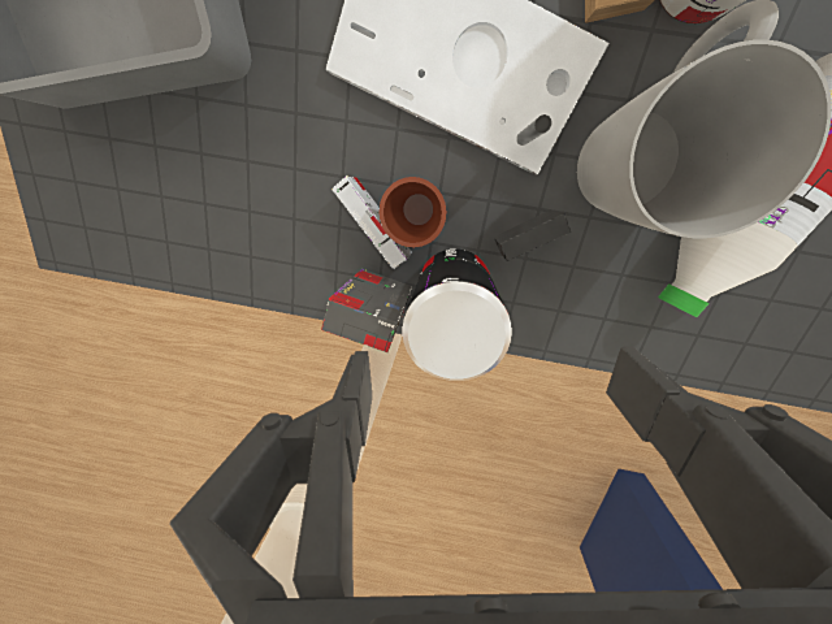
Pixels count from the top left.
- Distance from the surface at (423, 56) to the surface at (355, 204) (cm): 11.8
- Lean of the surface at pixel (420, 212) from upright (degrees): 90
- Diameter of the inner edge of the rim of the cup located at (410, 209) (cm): 4.4
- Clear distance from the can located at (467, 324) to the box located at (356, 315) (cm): 0.7
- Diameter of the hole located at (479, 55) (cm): 4.0
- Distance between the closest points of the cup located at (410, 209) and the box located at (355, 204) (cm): 0.5
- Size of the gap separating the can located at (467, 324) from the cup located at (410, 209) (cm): 1.6
